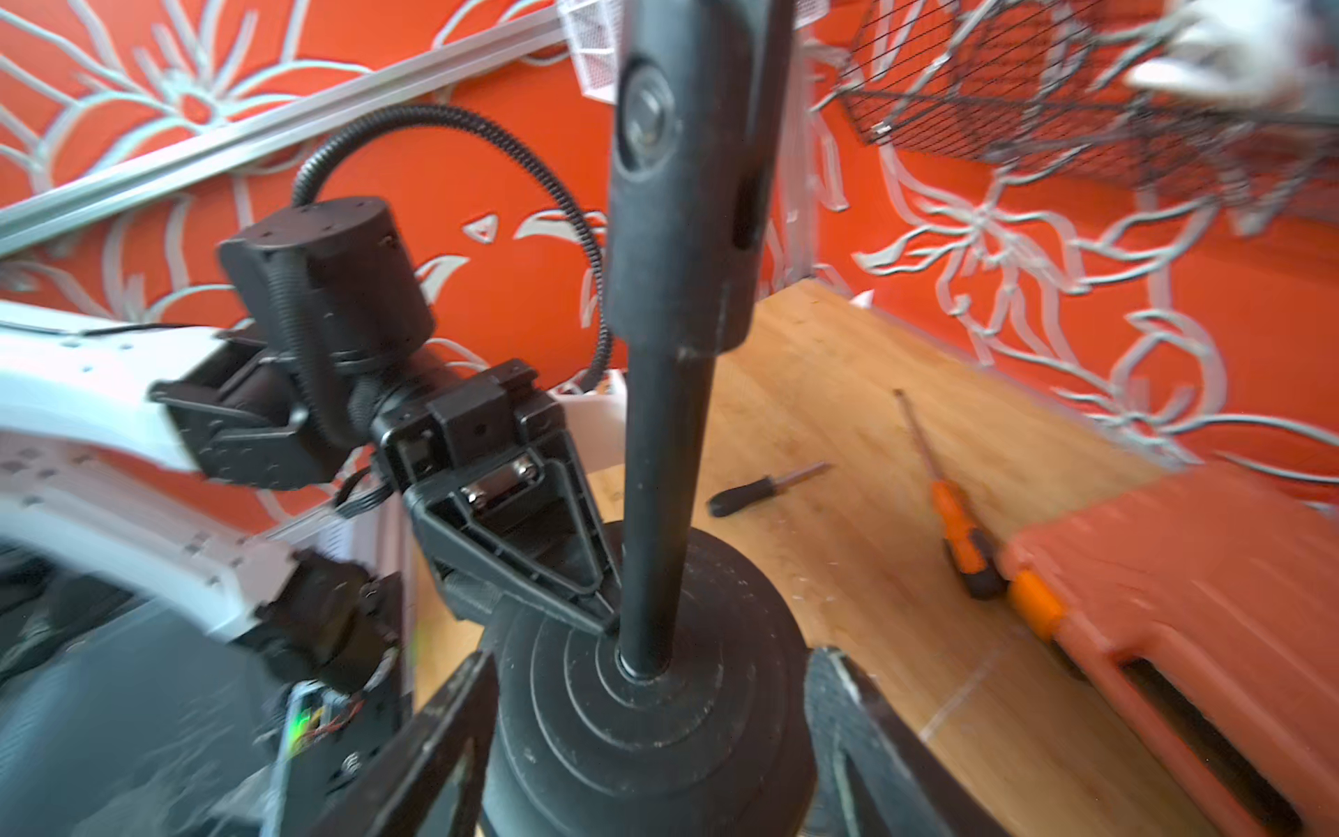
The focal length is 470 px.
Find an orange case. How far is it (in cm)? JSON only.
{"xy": [1192, 573], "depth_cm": 31.7}
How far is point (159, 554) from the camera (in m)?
0.34
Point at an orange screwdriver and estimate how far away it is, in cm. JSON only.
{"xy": [969, 547], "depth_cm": 39.2}
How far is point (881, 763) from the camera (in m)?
0.07
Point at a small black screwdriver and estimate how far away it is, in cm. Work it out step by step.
Location: (746, 495)
Edges: (709, 510), (822, 461)
Apparent size = sqrt((822 - 709)^2 + (510 - 461)^2) = 123 px
Actual size: about 14.0 cm
Distance = focal length * actual size / apparent size = 470 * 14.0 / 123 = 53.5 cm
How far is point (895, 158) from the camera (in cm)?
60.4
